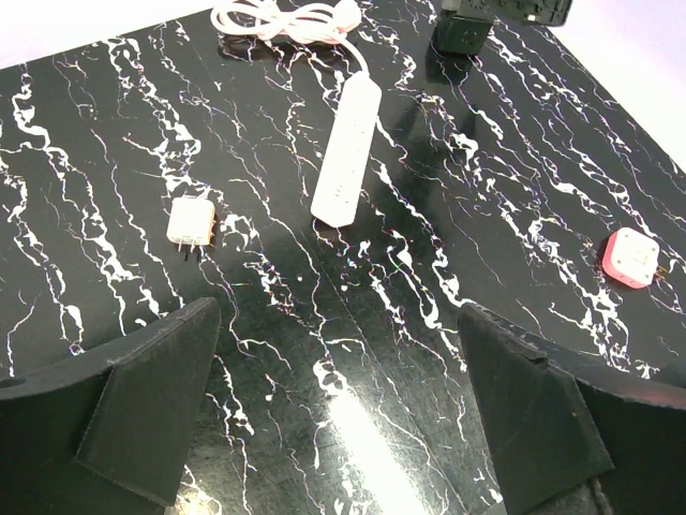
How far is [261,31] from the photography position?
1.814 ft

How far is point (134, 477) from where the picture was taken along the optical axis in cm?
9.1

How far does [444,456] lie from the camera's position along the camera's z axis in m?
0.41

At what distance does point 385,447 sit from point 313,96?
43.1 cm

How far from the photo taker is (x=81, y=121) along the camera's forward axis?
19.46 inches

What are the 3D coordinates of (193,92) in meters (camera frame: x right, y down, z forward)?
(-0.192, -0.215, 0.528)

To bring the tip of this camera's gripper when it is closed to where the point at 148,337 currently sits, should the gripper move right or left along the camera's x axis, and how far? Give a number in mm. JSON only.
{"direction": "left", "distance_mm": 48}

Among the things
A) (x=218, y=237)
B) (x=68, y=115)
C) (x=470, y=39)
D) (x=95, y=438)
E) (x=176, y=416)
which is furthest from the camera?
(x=470, y=39)

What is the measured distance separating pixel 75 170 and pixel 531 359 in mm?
528

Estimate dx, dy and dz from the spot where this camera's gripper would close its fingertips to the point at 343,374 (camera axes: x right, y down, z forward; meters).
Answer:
(0.001, 0.096, 0.274)

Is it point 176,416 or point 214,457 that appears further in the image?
point 214,457

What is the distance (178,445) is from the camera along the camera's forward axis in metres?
0.12

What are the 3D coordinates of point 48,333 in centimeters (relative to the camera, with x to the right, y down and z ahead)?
(-28.9, 7.0, 40.4)

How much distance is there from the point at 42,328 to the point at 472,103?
1.898 feet

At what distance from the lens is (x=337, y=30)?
1.829 feet

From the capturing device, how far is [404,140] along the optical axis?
540 millimetres

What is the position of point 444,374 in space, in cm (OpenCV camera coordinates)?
(10.4, 11.8, 43.5)

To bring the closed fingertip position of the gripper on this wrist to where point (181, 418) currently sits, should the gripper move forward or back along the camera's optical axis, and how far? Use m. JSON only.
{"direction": "back", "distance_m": 0.032}

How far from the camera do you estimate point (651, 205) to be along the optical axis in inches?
21.62

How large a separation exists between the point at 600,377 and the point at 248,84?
55.4 centimetres

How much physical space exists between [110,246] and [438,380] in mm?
375

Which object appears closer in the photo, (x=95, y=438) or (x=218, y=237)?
(x=95, y=438)

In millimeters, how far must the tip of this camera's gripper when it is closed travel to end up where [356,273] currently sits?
316

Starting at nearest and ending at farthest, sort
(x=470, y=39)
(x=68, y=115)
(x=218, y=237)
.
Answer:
(x=218, y=237)
(x=68, y=115)
(x=470, y=39)

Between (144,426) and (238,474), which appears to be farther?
(238,474)

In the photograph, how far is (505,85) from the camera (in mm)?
597

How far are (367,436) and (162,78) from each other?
494 millimetres
